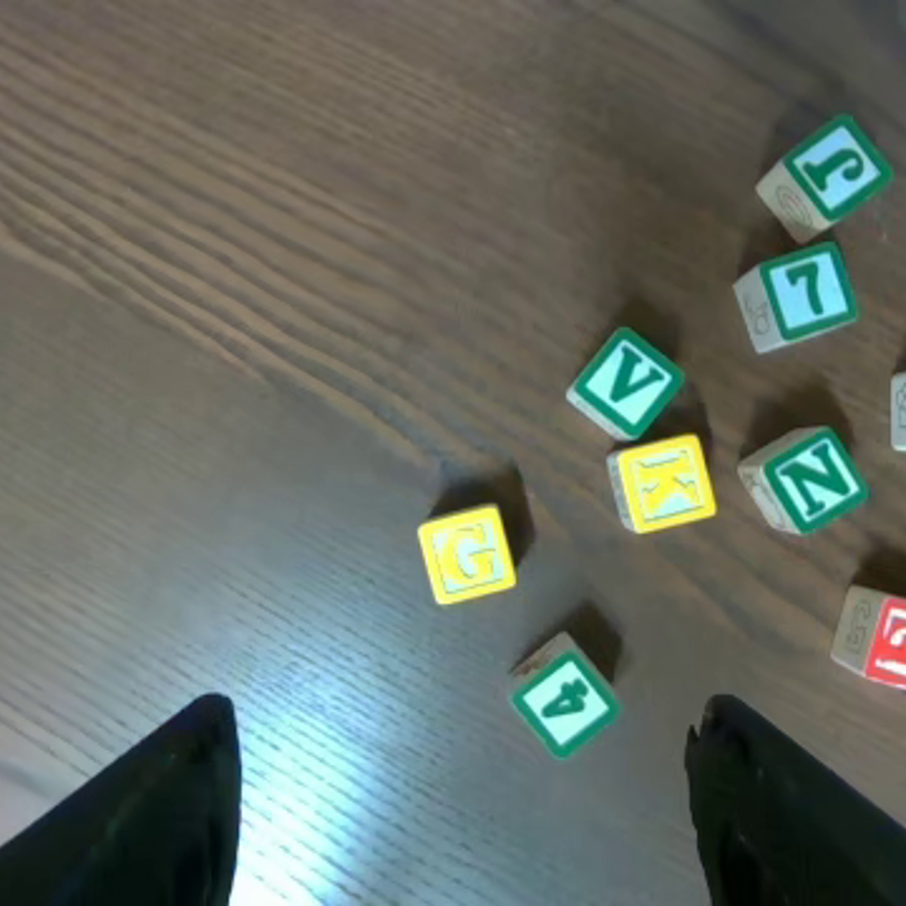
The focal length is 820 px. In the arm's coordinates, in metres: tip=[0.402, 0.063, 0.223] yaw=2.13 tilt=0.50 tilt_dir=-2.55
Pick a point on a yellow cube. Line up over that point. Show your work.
Yellow cube: at (461, 537)
Spot straight below the gripper: (464, 571)
Offset right in the picture ≈ -0.001 m
Offset up in the picture ≈ 0.012 m
Picture right, in the arm's axes = (cos(yaw), sin(yaw)) = (cos(2.13), sin(2.13)) = (-0.531, 0.848)
Picture up, in the arm's axes = (-sin(yaw), cos(yaw)) = (-0.848, -0.531)
Move = offset right · picture right + offset up · picture up = -0.001 · (-0.531, 0.848) + 0.012 · (-0.848, -0.531) = (-0.010, -0.007) m
Goal = tip + move = (0.402, 0.063) + (-0.010, -0.007) = (0.392, 0.056) m
Length of the move = √((-0.010)² + (-0.007)²) = 0.012 m
Lined up to begin with (within 0.02 m)? 0.012 < 0.02, so yes
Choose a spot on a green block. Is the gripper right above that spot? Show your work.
Green block: at (630, 381)
Spot straight below the gripper: (464, 571)
Offset right in the picture ≈ 0.059 m
Offset up in the picture ≈ 0.068 m
Picture right, in the arm's axes = (cos(yaw), sin(yaw)) = (cos(2.13), sin(2.13)) = (-0.531, 0.848)
Picture up, in the arm's axes = (-sin(yaw), cos(yaw)) = (-0.848, -0.531)
Move = offset right · picture right + offset up · picture up = 0.059 · (-0.531, 0.848) + 0.068 · (-0.848, -0.531) = (-0.089, 0.014) m
Goal = tip + move = (0.402, 0.063) + (-0.089, 0.014) = (0.313, 0.077) m
Length of the move = √((-0.089)² + 0.014²) = 0.090 m
Lined up (within 0.02 m)? 0.090 ≥ 0.02, so no
